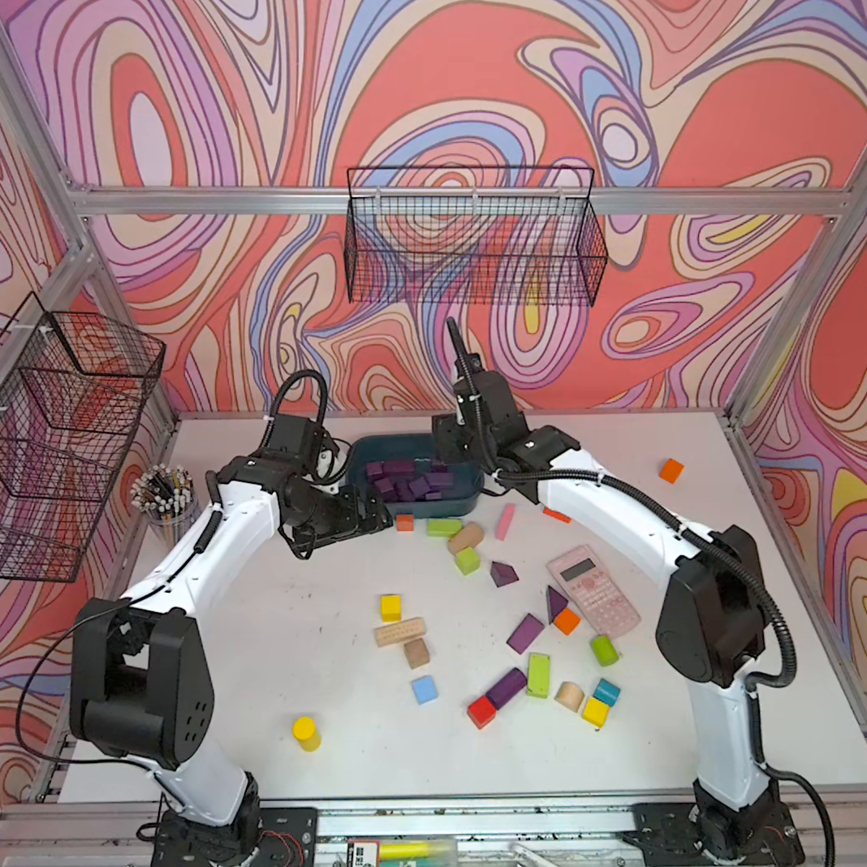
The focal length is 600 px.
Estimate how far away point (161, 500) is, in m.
0.865
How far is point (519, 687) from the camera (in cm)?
86.1
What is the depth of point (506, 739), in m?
0.839
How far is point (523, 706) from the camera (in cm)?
86.0
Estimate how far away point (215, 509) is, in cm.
55.5
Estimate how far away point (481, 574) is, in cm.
99.7
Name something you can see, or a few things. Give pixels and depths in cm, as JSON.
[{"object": "purple long brick", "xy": [514, 680], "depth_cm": 86.1}, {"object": "purple brick", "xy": [529, 629], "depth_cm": 92.6}, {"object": "purple triangular prism", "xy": [502, 575], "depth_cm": 96.5}, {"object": "purple brick tilted", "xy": [406, 491], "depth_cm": 107.3}, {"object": "yellow small cube", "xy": [596, 713], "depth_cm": 84.6}, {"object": "orange wooden cube", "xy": [670, 471], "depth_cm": 111.7}]
